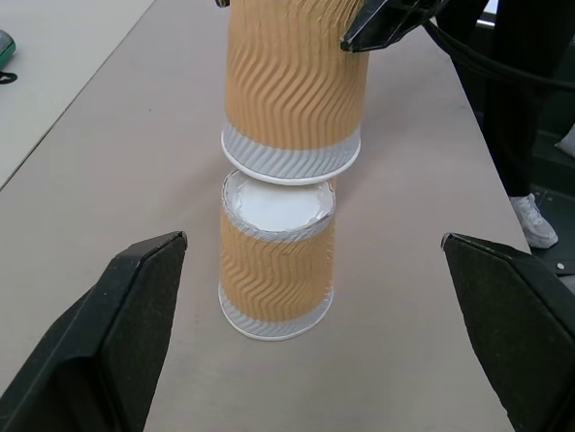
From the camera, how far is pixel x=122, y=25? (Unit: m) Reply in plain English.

0.466 meters from the camera.

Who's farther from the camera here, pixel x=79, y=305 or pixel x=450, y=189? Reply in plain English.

Pixel x=450, y=189 is further.

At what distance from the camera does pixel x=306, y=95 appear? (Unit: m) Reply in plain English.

Its depth is about 0.141 meters.

